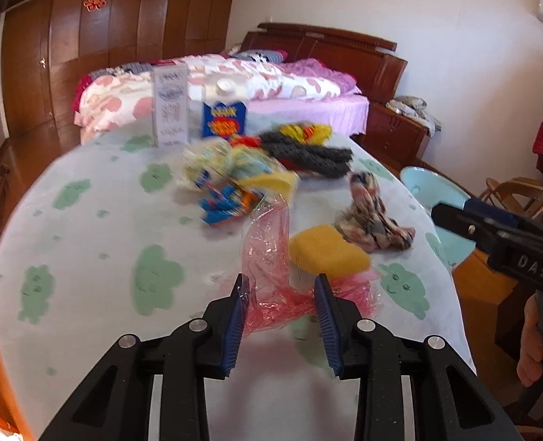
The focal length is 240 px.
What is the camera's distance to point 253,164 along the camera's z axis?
0.788 feet

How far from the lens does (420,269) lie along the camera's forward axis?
20.7 cm

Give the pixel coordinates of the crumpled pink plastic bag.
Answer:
(269, 262)

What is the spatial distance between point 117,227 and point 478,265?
1749mm

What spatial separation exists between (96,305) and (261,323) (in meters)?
0.136

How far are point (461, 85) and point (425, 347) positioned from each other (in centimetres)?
236.9

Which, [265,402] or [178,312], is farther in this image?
[178,312]

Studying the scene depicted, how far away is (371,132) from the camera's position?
1864 mm

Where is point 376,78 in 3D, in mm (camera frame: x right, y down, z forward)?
(907, -1246, 1684)

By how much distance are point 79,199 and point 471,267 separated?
67.96 inches

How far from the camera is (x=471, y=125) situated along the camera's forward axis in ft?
4.688

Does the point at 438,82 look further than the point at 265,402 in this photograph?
Yes

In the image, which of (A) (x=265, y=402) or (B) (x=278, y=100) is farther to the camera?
(B) (x=278, y=100)

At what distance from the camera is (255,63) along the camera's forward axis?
1.541m

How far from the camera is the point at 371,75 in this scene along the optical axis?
1.703 metres

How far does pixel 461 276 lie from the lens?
3.315ft

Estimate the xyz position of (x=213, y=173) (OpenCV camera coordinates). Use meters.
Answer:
(-0.061, -0.049, 0.241)

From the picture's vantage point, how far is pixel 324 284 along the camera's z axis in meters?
0.105
